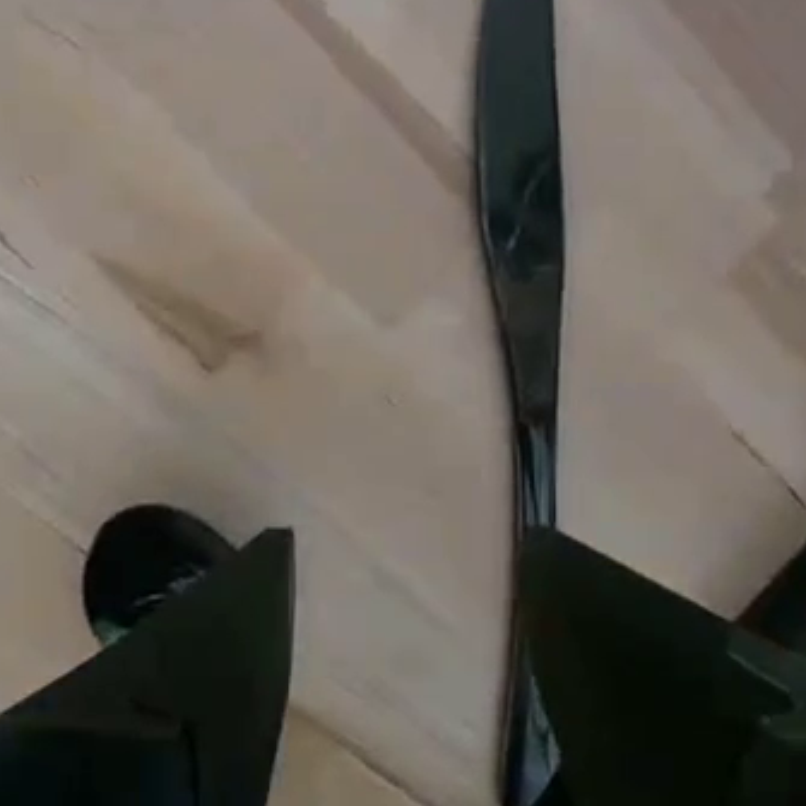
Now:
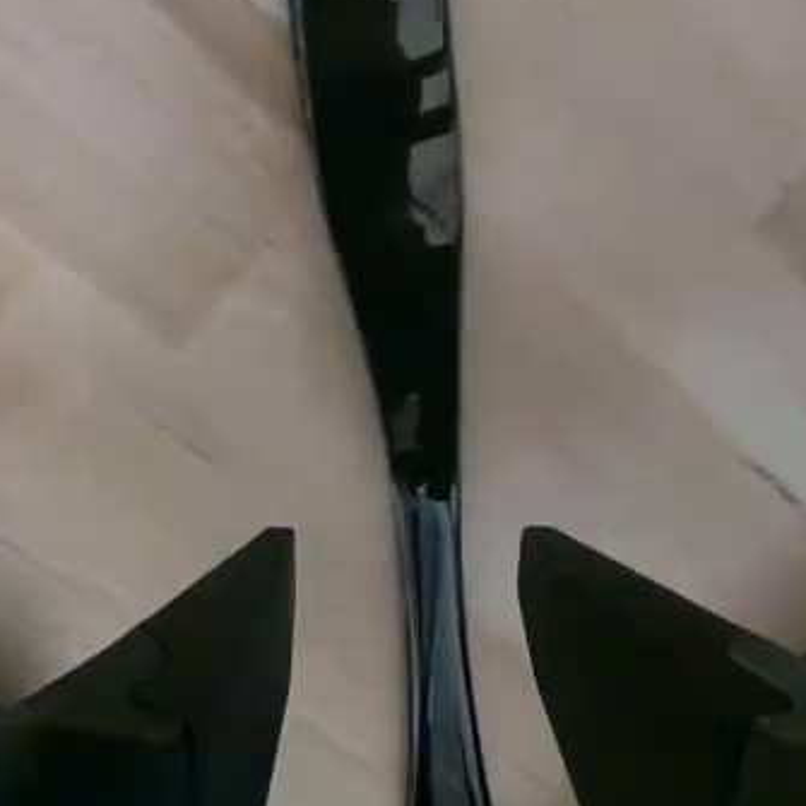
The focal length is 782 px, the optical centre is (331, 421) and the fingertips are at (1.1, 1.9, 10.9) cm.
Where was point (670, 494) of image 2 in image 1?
[683, 452]
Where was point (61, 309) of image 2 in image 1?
[317, 306]
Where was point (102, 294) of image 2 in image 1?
[344, 298]
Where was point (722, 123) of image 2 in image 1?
[705, 218]
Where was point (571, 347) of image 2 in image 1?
[623, 347]
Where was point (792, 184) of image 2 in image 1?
[746, 256]
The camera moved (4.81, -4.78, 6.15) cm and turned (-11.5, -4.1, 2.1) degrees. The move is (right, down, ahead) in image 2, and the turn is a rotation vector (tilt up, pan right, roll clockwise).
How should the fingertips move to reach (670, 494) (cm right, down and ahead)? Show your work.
In image 1: (683, 452)
Lens distortion: small
With the camera's turn undone = (683, 452) rotated by (11.5, 4.1, -2.1) degrees = (756, 277)
Disparity in y = 277 − 494 = -217 px
Pixels from centre = 277 − 421 = -144 px
Depth = (focal length × move down − pixels from centre × move ahead) / disparity = (782 × (-4.78) − (-144) × 6.15) / (-217) = (-3737.96 − (-885.6)) / (-217) = -2852.36 / (-217) = 13.1 cm
Right of the camera = (x − centre x) × depth / focal length = (670 − 331) × 13.1 / 782 = 5.7 cm
Down from the camera = (y − centre y) × depth / focal length = (494 − 421) × 13.1 / 782 = 1.2 cm
Offset = (right, down, depth) − fingertips = (5.7, 1.2, 13.1) − (1.1, 1.9, 10.9) = (4.6, -0.7, 2.2) cm
Between the fingers? no
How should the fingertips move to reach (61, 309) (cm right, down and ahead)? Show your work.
In image 1: (317, 306)
Lens distortion: small
With the camera's turn undone = (317, 306) rotated by (11.5, 4.1, -2.1) degrees = (366, 138)
Disparity in x = 366 − 61 = 305 px
Pixels from centre = 366 − 331 = 35 px
Depth = (focal length × move right − pixels from centre × move ahead) / disparity = (782 × 4.81 − 35 × 6.15) / 305 = (3761.42 − 215.25) / 305 = 3546.17 / 305 = 11.6 cm
Right of the camera = (x − centre x) × depth / focal length = (61 − 331) × 11.6 / 782 = -4.0 cm
Down from the camera = (y − centre y) × depth / focal length = (309 − 421) × 11.6 / 782 = -1.7 cm
Offset = (right, down, depth) − fingertips = (-4.0, -1.7, 11.6) − (1.1, 1.9, 10.9) = (-5.1, -3.6, 0.7) cm
Between the fingers? no
